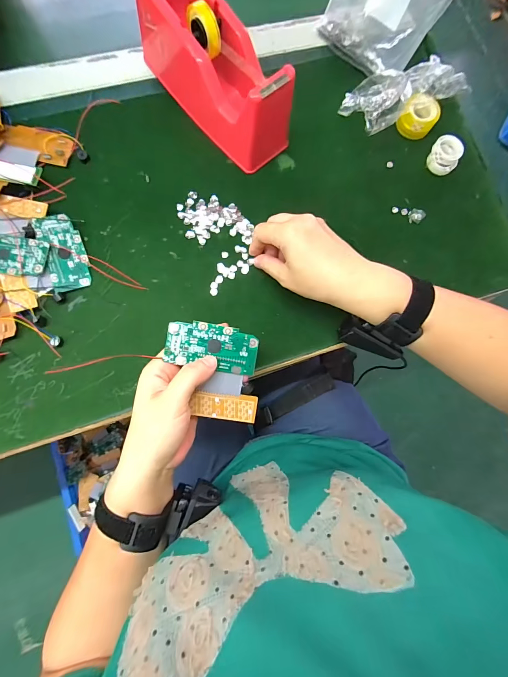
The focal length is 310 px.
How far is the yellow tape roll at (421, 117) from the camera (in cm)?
39.9
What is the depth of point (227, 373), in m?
0.283
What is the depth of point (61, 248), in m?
0.344
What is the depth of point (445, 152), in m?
0.392
